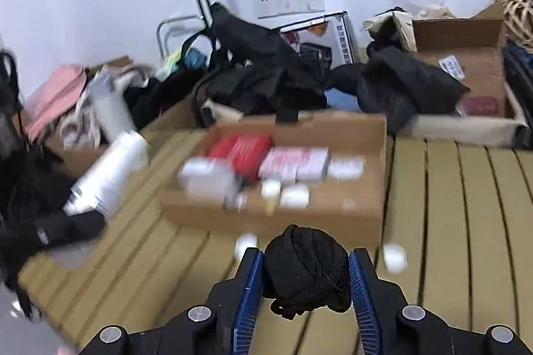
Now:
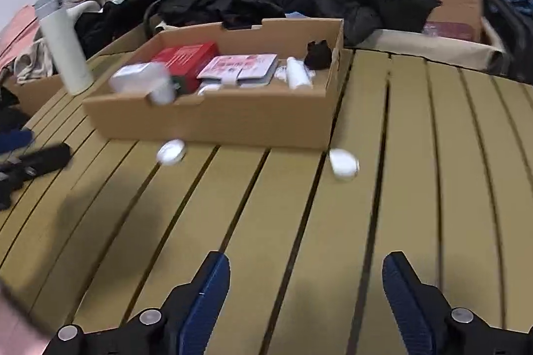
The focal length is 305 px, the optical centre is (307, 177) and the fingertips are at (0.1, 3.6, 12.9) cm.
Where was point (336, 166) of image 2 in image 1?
[388, 260]
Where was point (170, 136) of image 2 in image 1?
[243, 234]
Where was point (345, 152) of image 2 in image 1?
[395, 246]
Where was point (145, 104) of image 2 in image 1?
[221, 211]
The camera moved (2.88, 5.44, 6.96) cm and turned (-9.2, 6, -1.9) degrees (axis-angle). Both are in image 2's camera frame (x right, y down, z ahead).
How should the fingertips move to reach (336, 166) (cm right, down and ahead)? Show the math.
Same point in image 1: (388, 260)
Lens distortion: too large to triangulate
Estimated depth ≈ 28.1 cm
Right of the camera = (x - centre x) × depth / focal length = (336 - 307) × 28.1 / 305 = 2.7 cm
Down from the camera = (y - centre y) × depth / focal length = (166 - 177) × 28.1 / 305 = -1.0 cm
Offset = (right, down, depth) - fingertips = (2.7, -1.0, 28.1) - (0.1, 3.6, 12.9) = (2.6, -4.6, 15.2) cm
Between the fingers? no
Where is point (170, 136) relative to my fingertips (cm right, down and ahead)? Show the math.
Same point in image 1: (243, 234)
Lens distortion: too large to triangulate
Estimated depth ≈ 31.8 cm
Right of the camera ≈ -15.5 cm
Down from the camera ≈ -4.7 cm
Offset = (right, down, depth) - fingertips = (-15.5, -4.7, 31.8) - (0.1, 3.6, 12.9) = (-15.6, -8.3, 18.9) cm
Between the fingers? no
